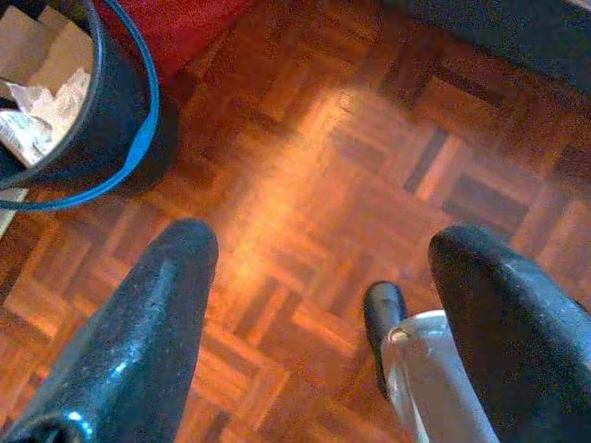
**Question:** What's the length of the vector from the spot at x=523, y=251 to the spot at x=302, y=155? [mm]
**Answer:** 410

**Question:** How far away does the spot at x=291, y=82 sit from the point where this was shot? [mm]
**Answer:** 683

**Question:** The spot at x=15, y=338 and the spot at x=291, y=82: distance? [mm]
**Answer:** 731

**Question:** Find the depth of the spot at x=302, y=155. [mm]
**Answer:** 668

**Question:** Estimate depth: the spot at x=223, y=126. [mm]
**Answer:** 690

